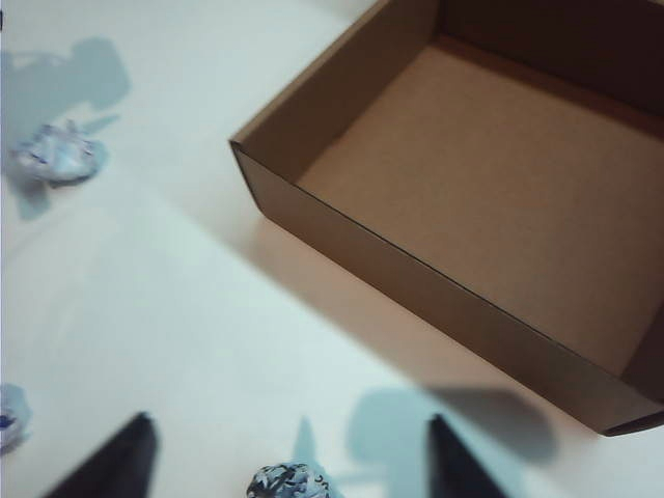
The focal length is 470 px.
**What's the length of the vector from the point at (x=169, y=313) to the box located at (x=415, y=280) in mm? Tell me briefly.**
133 mm

**In the actual world, the point at (x=349, y=176) is how far from the point at (x=423, y=366) in mm? Tell me briefly.**
I get 117 mm.

**In the actual world, the point at (x=231, y=370) is how far from the point at (x=190, y=159) in mm? Tell me briefly.**
Roughly 142 mm.

